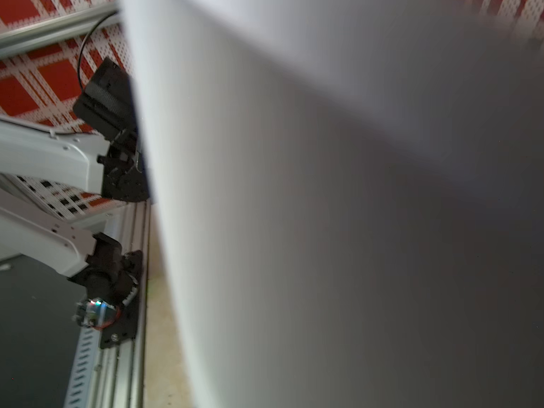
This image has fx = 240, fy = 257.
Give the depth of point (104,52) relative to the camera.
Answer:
48.2cm.
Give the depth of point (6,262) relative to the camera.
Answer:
59.8cm.
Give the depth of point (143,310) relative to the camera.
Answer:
47.9cm.
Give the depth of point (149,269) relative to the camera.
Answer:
54.2cm.
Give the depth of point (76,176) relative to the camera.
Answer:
28.4cm.
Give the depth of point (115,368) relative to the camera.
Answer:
41.5cm.
